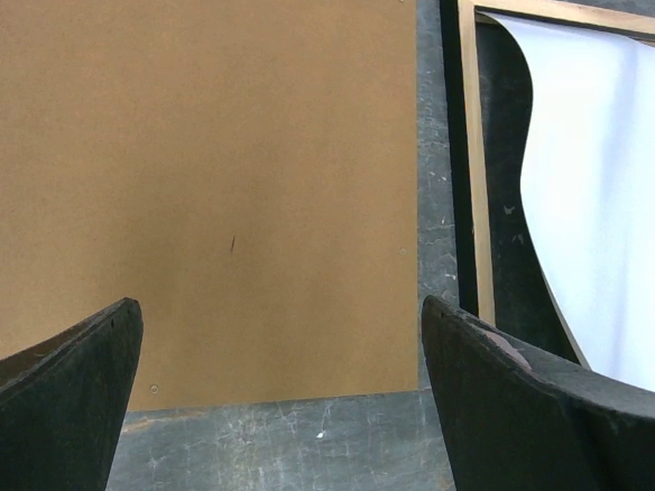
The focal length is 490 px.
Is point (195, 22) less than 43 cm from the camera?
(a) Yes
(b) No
a
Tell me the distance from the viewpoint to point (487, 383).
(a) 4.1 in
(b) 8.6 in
a
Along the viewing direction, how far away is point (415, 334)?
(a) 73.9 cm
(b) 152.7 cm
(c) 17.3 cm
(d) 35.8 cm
d
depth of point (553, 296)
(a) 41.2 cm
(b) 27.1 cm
a
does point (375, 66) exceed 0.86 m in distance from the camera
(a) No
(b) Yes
a
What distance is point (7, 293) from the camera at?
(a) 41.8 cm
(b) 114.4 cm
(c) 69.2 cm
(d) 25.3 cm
d
